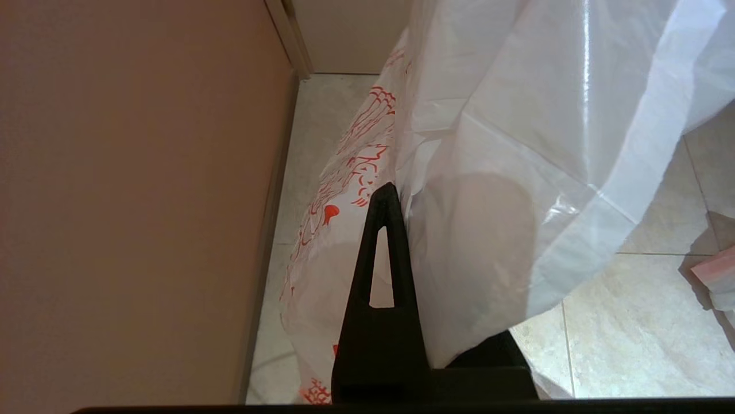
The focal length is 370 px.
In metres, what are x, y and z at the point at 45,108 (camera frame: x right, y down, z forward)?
(-0.314, -0.098, 0.362)

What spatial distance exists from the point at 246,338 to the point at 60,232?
0.47m

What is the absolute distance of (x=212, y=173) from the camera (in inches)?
25.76

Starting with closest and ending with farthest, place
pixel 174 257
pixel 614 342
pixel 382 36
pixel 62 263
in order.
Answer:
pixel 62 263
pixel 174 257
pixel 614 342
pixel 382 36

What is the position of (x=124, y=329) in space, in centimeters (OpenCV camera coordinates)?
(-29.9, 14.6, 45.7)

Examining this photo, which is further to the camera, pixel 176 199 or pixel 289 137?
pixel 289 137

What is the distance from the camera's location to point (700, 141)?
0.82 meters

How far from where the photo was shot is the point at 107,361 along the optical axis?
431 mm

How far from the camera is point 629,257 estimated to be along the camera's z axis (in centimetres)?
73.9

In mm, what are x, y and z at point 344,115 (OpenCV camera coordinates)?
(-66, -252, 996)

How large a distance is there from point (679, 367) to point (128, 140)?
0.93m

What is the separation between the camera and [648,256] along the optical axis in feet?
2.40

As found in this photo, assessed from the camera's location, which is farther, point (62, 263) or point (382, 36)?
point (382, 36)

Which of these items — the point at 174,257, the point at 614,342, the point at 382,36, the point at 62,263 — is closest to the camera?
the point at 62,263

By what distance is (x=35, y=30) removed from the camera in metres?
0.35

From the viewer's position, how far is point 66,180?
0.38m

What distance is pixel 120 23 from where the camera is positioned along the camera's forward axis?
0.46 meters

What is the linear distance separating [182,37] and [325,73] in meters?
0.52

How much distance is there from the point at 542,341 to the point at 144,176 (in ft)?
2.37

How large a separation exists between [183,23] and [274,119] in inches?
13.98

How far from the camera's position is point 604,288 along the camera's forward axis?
2.374 feet

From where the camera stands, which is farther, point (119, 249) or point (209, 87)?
point (209, 87)

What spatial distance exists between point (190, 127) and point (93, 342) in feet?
1.09
